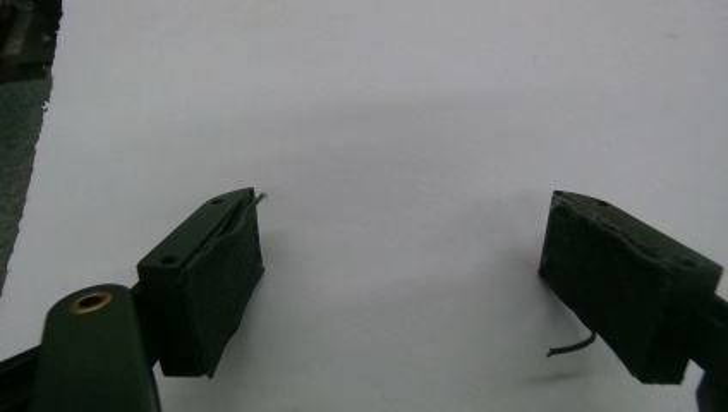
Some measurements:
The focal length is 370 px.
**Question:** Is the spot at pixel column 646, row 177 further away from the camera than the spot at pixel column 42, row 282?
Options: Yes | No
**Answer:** Yes

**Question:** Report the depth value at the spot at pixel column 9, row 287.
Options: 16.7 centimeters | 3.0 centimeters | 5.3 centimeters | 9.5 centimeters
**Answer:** 9.5 centimeters

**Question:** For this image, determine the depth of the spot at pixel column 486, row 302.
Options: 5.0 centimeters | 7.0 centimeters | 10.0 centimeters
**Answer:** 10.0 centimeters

